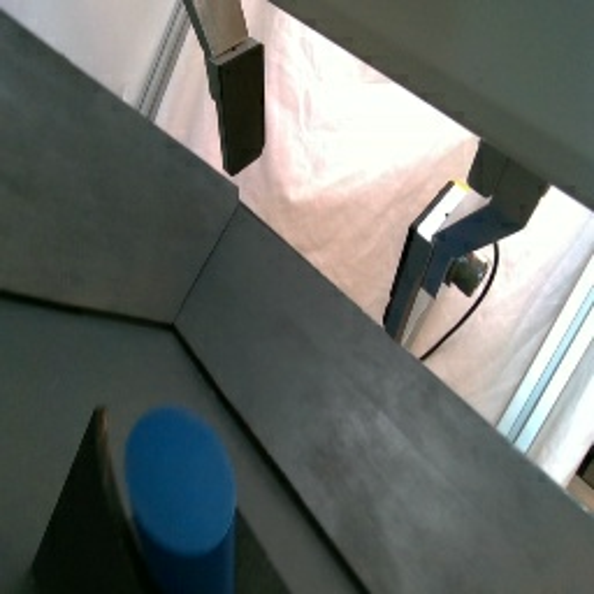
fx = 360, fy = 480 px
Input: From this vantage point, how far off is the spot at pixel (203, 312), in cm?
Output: Estimated at 48.7cm.
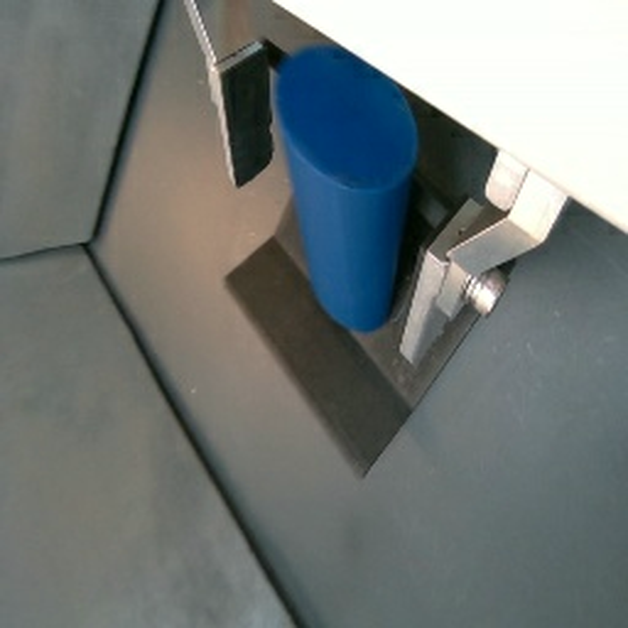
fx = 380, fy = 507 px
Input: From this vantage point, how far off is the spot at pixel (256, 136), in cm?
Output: Estimated at 15.2cm.
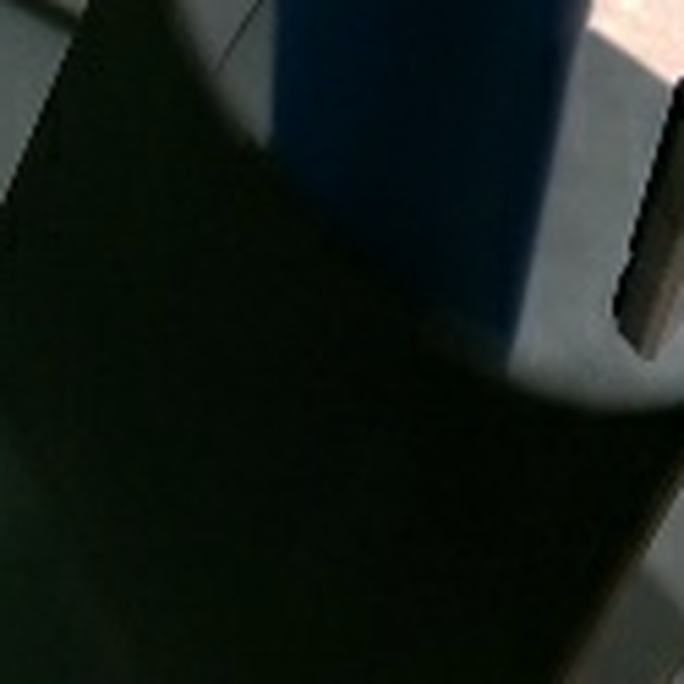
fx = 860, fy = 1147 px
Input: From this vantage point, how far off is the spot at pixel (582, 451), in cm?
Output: Estimated at 9.8cm.
